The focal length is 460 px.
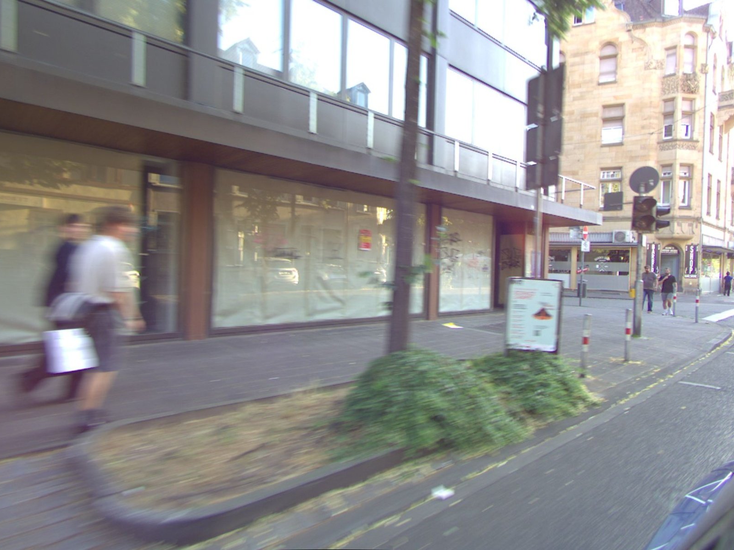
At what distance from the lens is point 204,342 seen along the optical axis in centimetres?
694

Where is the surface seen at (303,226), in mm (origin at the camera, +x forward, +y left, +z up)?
(8604, 1213, 885)

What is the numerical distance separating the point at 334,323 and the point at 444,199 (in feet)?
13.1

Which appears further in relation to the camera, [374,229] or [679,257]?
[679,257]

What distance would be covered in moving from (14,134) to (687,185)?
34.3 meters

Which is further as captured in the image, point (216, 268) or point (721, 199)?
point (721, 199)

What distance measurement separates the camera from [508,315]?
5737 millimetres

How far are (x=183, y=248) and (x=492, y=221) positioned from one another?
29.4ft

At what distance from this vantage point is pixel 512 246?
1496 centimetres

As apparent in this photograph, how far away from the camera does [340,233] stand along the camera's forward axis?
9.23 m

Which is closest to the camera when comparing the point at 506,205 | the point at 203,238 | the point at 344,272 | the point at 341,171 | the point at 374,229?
the point at 203,238

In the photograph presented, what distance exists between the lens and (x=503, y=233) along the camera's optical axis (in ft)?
49.7

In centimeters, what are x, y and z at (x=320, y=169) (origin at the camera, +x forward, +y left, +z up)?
(779, 81, 175)

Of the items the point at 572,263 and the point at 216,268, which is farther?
the point at 572,263

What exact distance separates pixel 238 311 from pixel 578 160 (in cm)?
2854

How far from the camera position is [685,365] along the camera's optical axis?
7.87m

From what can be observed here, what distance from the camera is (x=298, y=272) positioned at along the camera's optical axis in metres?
8.54

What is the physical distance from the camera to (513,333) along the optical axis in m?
5.79

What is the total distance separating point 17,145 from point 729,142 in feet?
137

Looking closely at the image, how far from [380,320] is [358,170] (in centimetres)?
360

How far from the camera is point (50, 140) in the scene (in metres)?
5.65

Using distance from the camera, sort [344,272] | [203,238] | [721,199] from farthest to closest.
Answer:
1. [721,199]
2. [344,272]
3. [203,238]

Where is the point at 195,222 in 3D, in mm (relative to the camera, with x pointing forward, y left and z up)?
(7005, 2708, 807)
